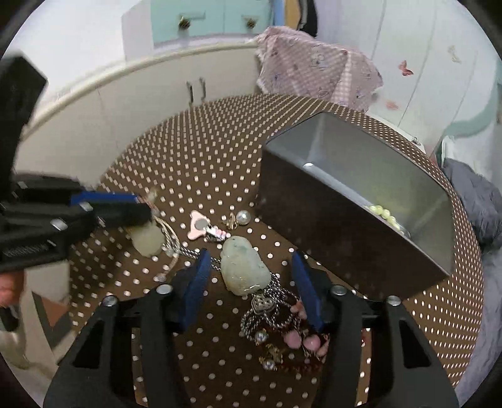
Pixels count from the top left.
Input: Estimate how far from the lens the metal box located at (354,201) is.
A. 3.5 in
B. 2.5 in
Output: A
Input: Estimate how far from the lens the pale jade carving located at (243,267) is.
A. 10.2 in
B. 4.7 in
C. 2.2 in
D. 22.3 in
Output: B
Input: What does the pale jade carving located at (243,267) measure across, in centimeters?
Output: 2.8 cm
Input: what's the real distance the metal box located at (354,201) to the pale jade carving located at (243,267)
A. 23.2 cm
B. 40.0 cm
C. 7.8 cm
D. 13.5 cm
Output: C
